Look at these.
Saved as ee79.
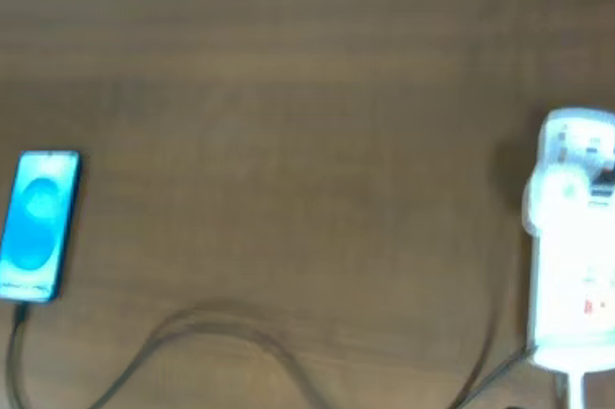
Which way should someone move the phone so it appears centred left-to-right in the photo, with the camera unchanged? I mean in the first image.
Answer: Right
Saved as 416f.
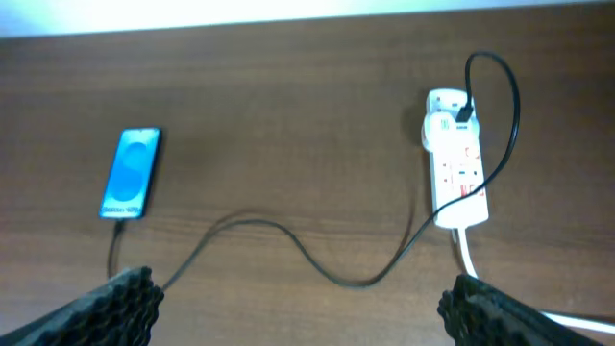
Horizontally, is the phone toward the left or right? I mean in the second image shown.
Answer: Left
